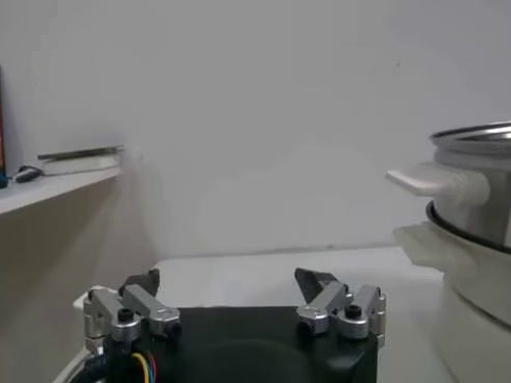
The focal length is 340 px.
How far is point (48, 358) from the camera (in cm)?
84.6
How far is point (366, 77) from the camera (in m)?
0.606
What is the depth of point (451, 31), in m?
0.569
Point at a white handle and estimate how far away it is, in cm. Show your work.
Position in the image: (433, 180)
Edge pixels: (389, 171), (489, 192)
Apparent span = √((489 − 389)² + (192 − 171)²) = 102 px
Actual span ≈ 8.2 cm
Distance = focal length × actual span / apparent span = 340 × 8.2 / 102 = 27.3 cm
